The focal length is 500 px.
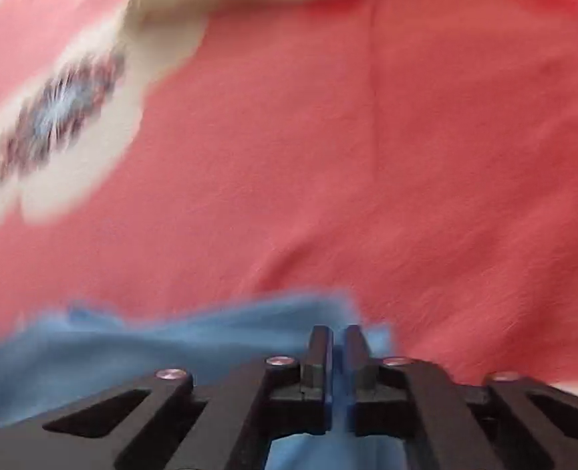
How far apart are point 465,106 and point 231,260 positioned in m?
0.131

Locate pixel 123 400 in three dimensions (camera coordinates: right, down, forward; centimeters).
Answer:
(-2.9, 2.8, 8.0)

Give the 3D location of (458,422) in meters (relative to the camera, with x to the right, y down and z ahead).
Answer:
(0.025, 0.029, 0.069)

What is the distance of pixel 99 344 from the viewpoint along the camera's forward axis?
18.0 centimetres

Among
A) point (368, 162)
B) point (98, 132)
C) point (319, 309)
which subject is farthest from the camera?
point (98, 132)

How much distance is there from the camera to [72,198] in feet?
0.941

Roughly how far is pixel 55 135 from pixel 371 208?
25.3 centimetres

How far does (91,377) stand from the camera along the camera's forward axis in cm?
17.9

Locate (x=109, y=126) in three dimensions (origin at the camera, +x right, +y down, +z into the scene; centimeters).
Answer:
(-12.1, -7.2, 31.6)

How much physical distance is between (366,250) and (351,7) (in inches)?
7.29

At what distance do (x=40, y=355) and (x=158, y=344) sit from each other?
74 mm

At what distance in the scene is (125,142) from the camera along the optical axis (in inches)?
11.76

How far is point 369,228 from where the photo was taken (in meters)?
0.204

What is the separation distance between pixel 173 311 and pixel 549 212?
0.164 metres

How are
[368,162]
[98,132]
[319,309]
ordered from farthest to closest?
[98,132] → [368,162] → [319,309]

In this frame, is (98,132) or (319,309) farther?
(98,132)

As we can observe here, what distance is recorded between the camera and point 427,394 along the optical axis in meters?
0.080

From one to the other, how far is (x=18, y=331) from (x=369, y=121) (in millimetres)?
202

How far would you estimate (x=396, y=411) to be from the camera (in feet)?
0.288

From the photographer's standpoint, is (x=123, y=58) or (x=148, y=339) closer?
(x=148, y=339)

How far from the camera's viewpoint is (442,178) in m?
0.206

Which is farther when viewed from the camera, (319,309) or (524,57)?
(524,57)

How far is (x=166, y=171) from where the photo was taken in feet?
0.880
